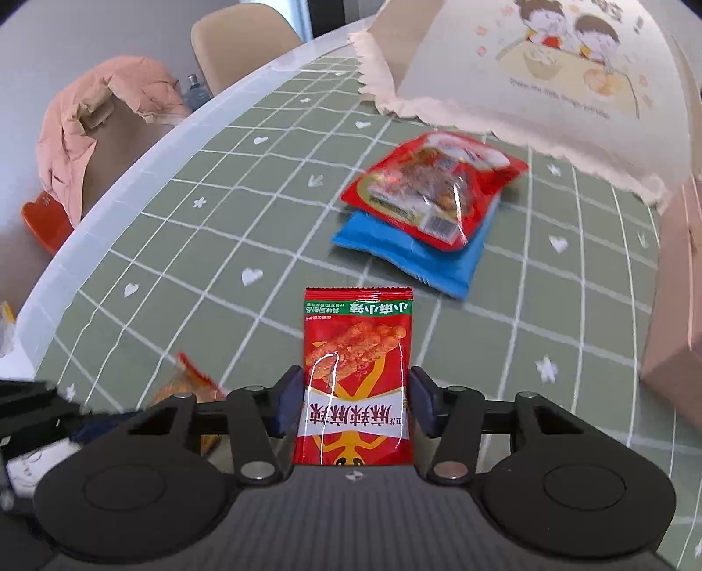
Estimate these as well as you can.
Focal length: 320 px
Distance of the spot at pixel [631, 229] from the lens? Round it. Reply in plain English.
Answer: Along the camera's viewing axis, the spot at pixel [631, 229] is 21 cm out.
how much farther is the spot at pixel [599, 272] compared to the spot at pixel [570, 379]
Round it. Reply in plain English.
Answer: The depth of the spot at pixel [599, 272] minus the depth of the spot at pixel [570, 379] comes out to 3 cm.
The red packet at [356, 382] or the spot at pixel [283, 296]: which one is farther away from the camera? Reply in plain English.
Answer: Out of the red packet at [356, 382] and the spot at pixel [283, 296], the one further from the camera is the spot at pixel [283, 296].
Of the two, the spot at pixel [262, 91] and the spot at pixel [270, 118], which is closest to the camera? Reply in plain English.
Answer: In the comparison between the spot at pixel [262, 91] and the spot at pixel [270, 118], the closer to the camera is the spot at pixel [270, 118].
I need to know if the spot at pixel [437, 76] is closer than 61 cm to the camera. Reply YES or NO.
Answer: YES.
